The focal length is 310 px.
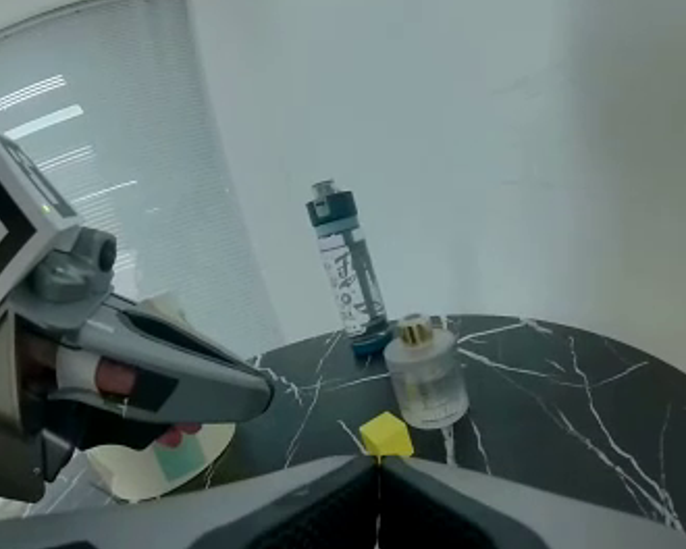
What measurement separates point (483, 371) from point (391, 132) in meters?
0.566

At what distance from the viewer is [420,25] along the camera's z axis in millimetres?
511

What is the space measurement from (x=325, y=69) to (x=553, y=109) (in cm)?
69.7

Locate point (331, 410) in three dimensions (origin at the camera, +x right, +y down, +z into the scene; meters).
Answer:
(-0.016, 0.156, 0.341)

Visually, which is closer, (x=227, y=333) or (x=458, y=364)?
(x=458, y=364)

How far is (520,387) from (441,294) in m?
0.415

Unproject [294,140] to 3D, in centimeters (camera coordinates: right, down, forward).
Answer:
(-18.4, -49.1, 112.2)

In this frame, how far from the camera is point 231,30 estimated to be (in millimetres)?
1268

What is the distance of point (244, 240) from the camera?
1.384 meters

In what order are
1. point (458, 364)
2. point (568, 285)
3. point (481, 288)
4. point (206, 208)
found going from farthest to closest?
point (206, 208)
point (481, 288)
point (568, 285)
point (458, 364)

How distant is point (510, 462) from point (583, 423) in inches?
2.79

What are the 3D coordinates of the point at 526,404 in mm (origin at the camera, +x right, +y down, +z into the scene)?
(164, 116, 238)

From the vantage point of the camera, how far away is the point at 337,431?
29.8 cm

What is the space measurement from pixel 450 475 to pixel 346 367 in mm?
374

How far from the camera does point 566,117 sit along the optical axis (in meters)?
0.344

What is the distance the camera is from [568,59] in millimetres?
312

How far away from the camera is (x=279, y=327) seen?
1439 mm

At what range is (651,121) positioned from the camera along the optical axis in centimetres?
24.4

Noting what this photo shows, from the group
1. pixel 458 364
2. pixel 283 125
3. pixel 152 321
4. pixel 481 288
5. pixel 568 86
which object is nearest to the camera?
pixel 152 321

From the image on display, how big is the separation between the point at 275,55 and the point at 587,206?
3.917ft

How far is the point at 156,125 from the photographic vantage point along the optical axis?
1244 mm

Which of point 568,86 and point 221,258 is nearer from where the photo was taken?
point 568,86
